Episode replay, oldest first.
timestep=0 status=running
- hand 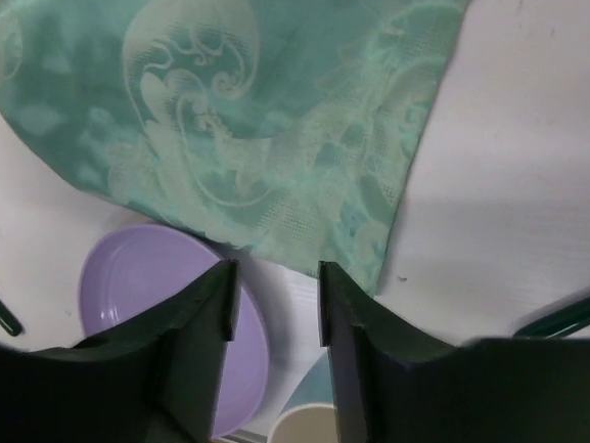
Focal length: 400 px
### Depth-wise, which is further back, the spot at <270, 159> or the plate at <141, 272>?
The plate at <141, 272>.

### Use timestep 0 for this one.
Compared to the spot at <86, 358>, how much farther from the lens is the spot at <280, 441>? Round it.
16 centimeters.

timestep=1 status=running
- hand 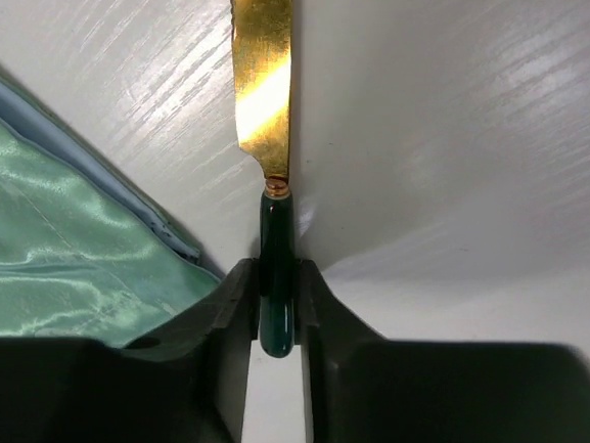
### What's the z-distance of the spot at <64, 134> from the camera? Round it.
13 centimeters.

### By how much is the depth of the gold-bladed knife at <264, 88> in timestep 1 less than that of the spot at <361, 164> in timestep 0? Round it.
15 centimeters.

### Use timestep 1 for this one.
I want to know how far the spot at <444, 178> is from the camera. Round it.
12 centimeters.

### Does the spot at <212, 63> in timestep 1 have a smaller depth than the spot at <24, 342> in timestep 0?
Yes.

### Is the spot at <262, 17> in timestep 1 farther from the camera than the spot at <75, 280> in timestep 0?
No.

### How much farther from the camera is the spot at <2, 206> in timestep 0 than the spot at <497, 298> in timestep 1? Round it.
28 centimeters.

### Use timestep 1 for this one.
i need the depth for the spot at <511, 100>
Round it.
10 centimeters.

